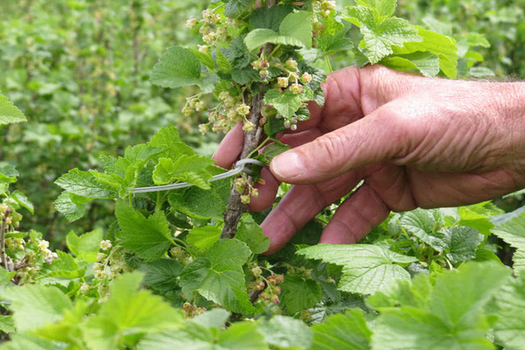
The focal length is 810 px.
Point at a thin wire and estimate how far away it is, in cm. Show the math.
Position in the image: (215, 178)
Edge pixels: (131, 192), (264, 164)
Span in pixels = sqrt((264 - 131)**2 + (192 - 164)**2) = 136 px
Physical span ~ 6.9 cm
Depth = focal length * physical span / span in pixels = 810 * 6.9 / 136 = 41.1 cm
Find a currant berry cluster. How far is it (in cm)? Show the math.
Position in the image: (228, 114)
Edge pixels: (199, 125), (249, 107)
Span in pixels = sqrt((249 - 199)**2 + (125 - 107)**2) = 53 px
Physical span ~ 2.8 cm
Depth = focal length * physical span / span in pixels = 810 * 2.8 / 53 = 42.8 cm
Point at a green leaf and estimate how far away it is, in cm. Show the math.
Position in the image: (362, 265)
Edge pixels: (297, 252), (409, 275)
Span in pixels = sqrt((409 - 297)**2 + (275 - 252)**2) = 114 px
Physical span ~ 5.5 cm
Depth = focal length * physical span / span in pixels = 810 * 5.5 / 114 = 39.1 cm
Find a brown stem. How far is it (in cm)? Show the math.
Position in the image: (234, 194)
Edge pixels: (227, 236), (261, 93)
Span in pixels = sqrt((261 - 227)**2 + (236 - 93)**2) = 147 px
Physical span ~ 7.7 cm
Depth = focal length * physical span / span in pixels = 810 * 7.7 / 147 = 42.4 cm
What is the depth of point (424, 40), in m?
0.46
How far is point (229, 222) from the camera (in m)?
0.42
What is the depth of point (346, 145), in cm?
42.9
